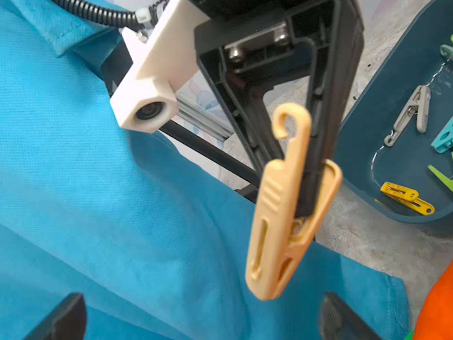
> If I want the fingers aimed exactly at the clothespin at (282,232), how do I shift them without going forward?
right 28mm; up 10mm
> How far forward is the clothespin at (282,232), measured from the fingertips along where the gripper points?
19mm
